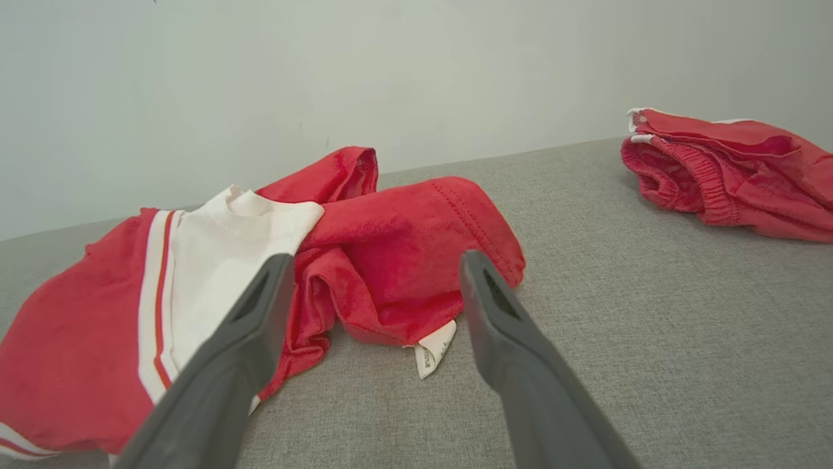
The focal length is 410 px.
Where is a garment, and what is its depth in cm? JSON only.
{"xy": [735, 172], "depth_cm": 26.6}
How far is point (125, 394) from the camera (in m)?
0.200
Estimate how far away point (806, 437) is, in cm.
16.3
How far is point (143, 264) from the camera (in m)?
0.262
